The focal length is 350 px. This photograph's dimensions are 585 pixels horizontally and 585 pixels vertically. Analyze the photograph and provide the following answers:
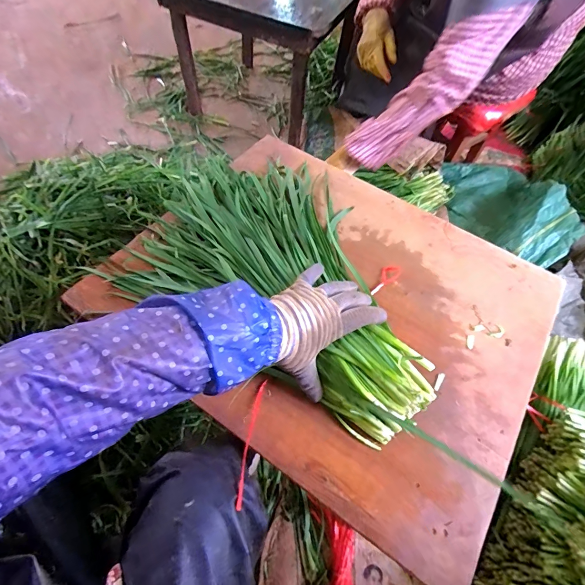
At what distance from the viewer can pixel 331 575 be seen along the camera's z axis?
25.10 inches

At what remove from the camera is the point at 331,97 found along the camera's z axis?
133.0cm

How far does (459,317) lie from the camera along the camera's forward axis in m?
0.51

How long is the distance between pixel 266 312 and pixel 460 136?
3.056 feet

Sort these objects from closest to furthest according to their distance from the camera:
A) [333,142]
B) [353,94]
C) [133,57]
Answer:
1. [353,94]
2. [333,142]
3. [133,57]

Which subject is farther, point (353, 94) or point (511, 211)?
point (353, 94)

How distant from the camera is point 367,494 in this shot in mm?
385

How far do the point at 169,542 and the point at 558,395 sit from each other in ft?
2.29

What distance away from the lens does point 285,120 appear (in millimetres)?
1298

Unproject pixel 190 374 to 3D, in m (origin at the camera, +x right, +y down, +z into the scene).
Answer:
(-0.084, 0.068, 0.293)

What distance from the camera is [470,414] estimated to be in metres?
0.44

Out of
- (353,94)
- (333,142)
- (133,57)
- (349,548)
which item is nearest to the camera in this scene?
(349,548)

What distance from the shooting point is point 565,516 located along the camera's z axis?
0.56 metres

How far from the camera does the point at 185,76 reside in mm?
1215

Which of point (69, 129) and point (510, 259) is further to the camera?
point (69, 129)

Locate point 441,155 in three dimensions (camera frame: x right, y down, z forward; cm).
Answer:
(42.5, -39.1, 100.8)

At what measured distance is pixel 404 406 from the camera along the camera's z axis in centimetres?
36.8

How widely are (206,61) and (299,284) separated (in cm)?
141.6

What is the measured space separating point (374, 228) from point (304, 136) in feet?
2.55

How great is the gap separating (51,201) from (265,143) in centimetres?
48.3

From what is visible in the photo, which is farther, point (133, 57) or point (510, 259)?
point (133, 57)

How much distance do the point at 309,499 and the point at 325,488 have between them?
1.274 feet

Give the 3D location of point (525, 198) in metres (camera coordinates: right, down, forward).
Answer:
(0.571, -0.229, 0.866)
